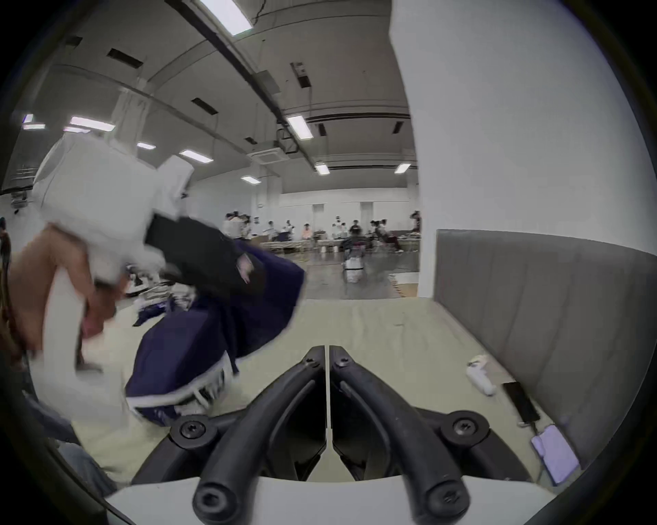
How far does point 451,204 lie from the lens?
2.868 ft

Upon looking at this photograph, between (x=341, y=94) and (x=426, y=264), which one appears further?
(x=341, y=94)

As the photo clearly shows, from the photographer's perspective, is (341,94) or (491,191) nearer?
(491,191)

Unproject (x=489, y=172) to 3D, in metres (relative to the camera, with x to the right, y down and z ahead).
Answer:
(0.604, -0.341, 0.515)

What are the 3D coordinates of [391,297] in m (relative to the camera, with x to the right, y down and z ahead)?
(0.831, 0.444, 2.442)

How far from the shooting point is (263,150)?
4808 mm

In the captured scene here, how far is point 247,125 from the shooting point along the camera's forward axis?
5.604 metres

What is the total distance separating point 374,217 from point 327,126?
4.079 meters

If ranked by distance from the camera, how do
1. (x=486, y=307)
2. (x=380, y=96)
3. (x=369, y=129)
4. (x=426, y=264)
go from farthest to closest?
(x=369, y=129)
(x=380, y=96)
(x=426, y=264)
(x=486, y=307)

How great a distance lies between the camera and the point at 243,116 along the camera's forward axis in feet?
16.372

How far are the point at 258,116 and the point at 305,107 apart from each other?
1.824 m

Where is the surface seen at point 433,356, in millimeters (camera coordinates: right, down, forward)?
(322, 285, 497)

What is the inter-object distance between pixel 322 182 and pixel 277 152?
2.687 meters

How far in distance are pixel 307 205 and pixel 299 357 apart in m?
7.406

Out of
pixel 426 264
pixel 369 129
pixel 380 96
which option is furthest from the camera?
pixel 369 129

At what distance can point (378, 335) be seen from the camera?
65.8cm

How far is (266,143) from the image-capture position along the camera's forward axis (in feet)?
15.868

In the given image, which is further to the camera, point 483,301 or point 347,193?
point 347,193

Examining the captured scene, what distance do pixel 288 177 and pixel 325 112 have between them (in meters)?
3.323

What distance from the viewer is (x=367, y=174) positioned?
7332mm

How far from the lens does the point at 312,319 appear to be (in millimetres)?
816

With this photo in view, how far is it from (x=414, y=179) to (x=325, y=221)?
417.6 cm

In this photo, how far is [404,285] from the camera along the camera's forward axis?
9.194ft
